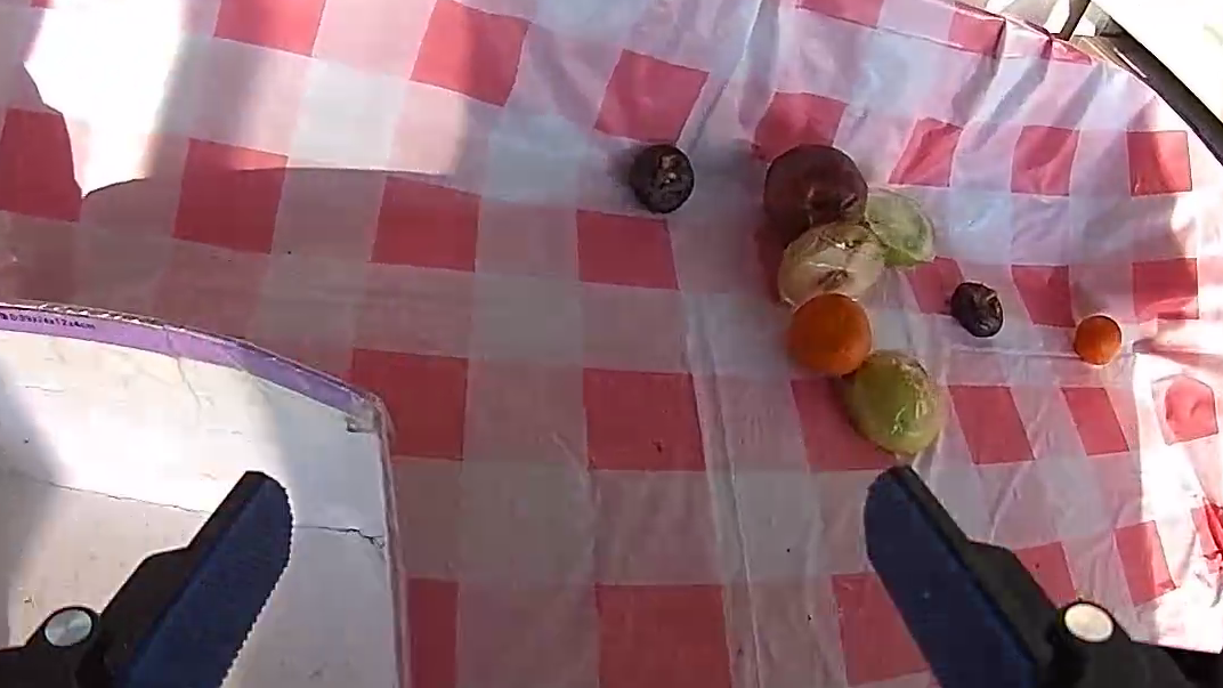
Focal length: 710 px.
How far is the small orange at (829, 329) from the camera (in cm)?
37.7
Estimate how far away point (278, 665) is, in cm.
22.6
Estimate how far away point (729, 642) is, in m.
0.269
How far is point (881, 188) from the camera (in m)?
0.474
